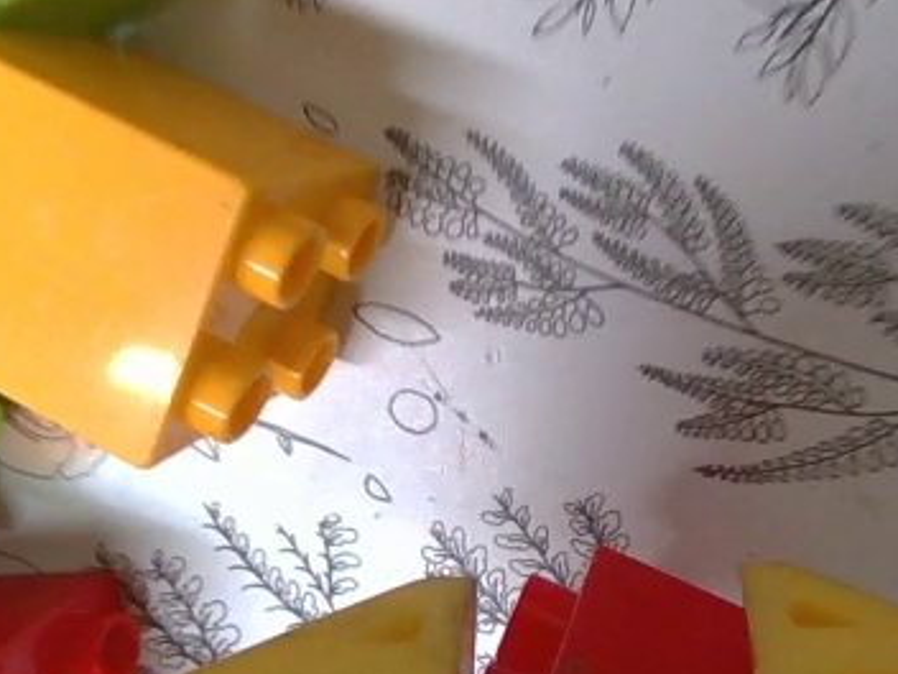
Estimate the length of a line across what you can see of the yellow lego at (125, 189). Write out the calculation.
True span ≈ 4.1 cm
Edge pixels: (30, 408), (178, 71)
Span in pixels = √((178 - 30)² + (408 - 71)²) = 368 px
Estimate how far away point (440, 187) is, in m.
0.121
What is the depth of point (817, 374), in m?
0.115
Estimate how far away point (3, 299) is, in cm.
9.9
